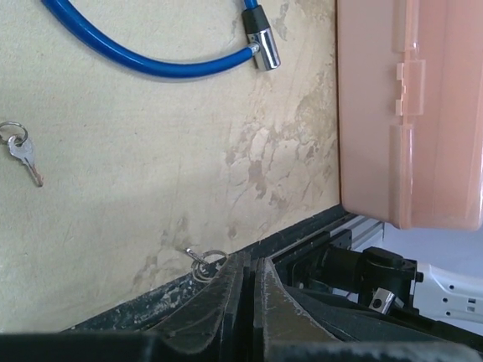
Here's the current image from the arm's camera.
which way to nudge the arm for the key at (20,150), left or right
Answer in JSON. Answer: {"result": "left"}
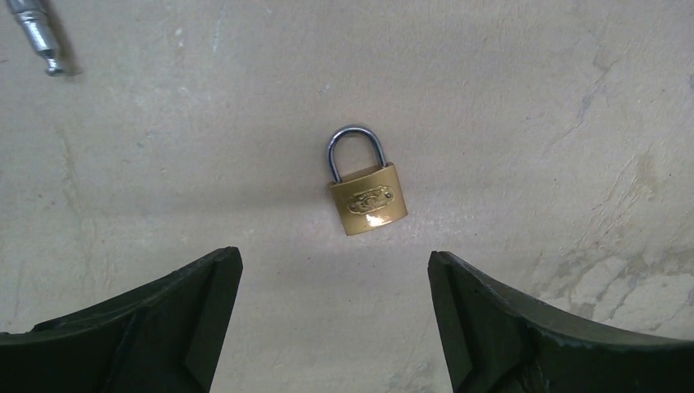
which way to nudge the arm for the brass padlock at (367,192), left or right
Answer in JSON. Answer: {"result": "right"}
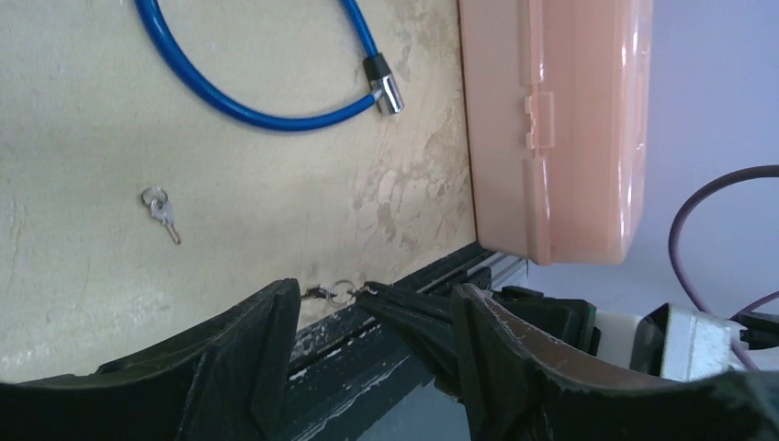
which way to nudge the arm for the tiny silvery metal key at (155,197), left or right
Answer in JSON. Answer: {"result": "left"}
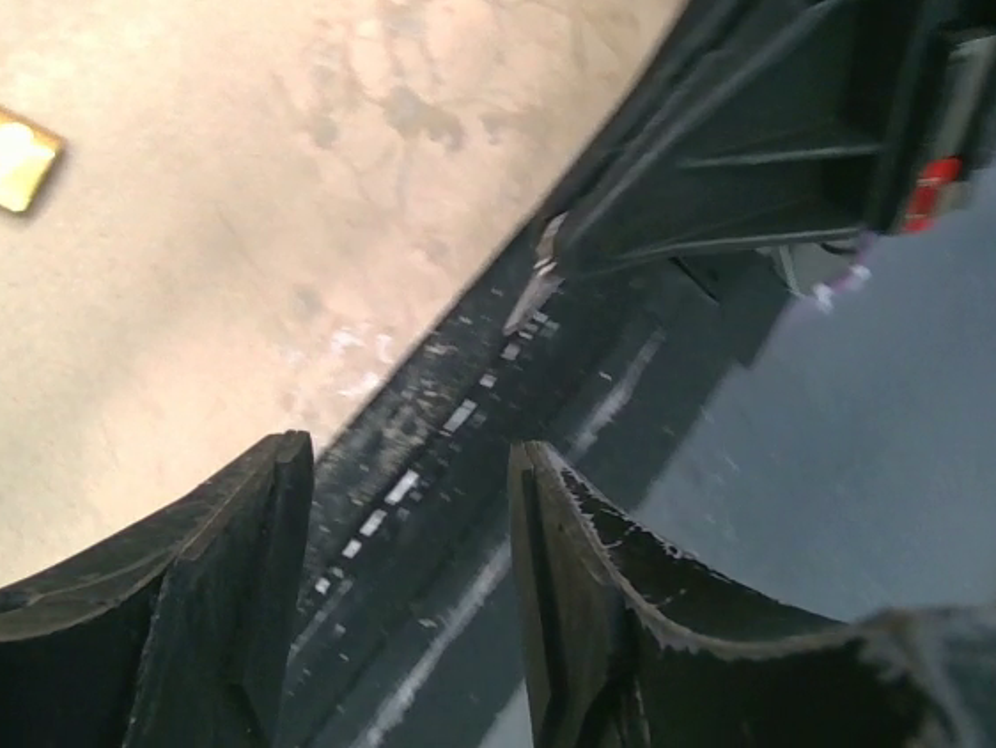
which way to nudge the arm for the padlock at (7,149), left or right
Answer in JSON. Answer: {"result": "left"}
